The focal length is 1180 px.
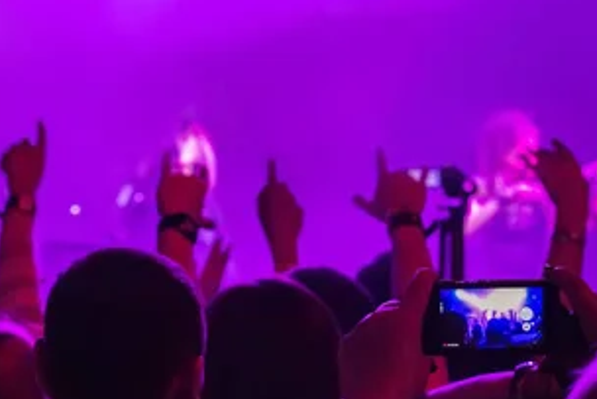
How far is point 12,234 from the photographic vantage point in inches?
125

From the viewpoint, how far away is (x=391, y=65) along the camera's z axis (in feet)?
37.3

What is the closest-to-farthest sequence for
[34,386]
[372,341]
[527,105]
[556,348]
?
[372,341] → [556,348] → [34,386] → [527,105]

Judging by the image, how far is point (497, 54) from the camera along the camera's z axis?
11.0 meters

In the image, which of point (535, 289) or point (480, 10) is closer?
point (535, 289)

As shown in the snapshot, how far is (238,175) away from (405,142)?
1.65 metres

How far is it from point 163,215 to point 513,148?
227 inches

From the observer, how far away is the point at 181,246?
290 cm

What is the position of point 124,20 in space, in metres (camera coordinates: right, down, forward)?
(-1.63, -1.67, 11.28)

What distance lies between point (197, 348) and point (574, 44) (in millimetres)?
9681

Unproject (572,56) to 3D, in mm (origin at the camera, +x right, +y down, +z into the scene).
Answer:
(2523, -1321, 10817)

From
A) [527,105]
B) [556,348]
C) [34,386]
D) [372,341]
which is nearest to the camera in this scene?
[372,341]

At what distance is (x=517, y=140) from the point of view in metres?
8.46

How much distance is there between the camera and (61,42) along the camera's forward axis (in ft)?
36.6

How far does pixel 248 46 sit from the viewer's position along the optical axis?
1150 cm

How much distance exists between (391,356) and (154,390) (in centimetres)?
50

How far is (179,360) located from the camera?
163cm

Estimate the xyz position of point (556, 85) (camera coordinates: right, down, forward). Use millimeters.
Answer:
(2387, -1053, 10847)

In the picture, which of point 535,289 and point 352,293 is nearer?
point 535,289

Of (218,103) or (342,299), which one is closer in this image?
(342,299)

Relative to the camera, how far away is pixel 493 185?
8.41 meters

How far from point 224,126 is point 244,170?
0.46 metres

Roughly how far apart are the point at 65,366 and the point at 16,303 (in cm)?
149
